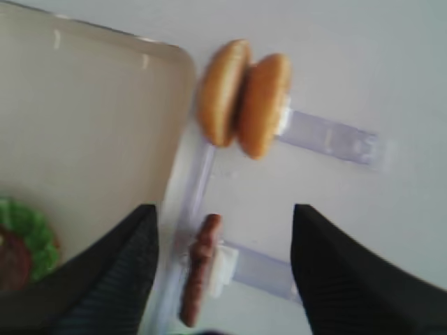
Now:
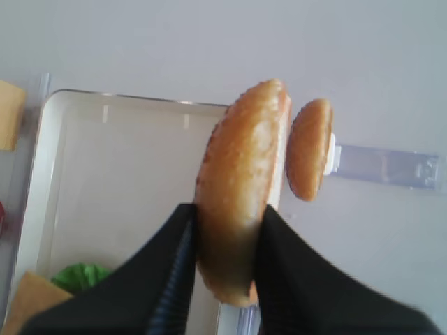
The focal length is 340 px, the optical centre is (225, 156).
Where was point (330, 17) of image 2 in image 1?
out of view
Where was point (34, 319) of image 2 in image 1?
on the gripper
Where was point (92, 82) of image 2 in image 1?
[45, 1]
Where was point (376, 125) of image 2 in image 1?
[329, 97]
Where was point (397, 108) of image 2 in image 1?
[350, 84]
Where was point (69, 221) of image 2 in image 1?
out of view
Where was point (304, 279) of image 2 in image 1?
on the gripper
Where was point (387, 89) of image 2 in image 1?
[344, 64]
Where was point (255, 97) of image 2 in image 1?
moved
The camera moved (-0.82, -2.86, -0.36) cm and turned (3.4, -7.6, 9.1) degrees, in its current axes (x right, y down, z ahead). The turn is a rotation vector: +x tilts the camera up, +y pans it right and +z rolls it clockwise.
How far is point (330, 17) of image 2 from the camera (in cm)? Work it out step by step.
Same point in image 1: out of view, so can't triangulate
Depth by eye ≈ 35.8 cm
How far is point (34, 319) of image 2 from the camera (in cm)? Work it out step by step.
Same point in image 1: it moves with the camera, so can't triangulate
Depth by eye ≈ 5.5 cm
